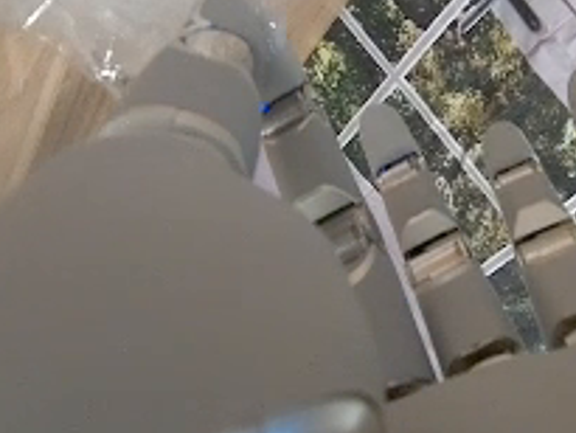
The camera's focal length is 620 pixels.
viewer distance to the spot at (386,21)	59.2 cm
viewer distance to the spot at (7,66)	30.4 cm
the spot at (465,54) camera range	55.5 cm
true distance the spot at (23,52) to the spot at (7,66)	0.9 cm
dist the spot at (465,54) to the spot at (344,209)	46.6 cm
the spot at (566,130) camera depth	52.2 cm
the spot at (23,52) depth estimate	30.5 cm
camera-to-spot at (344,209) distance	13.7 cm
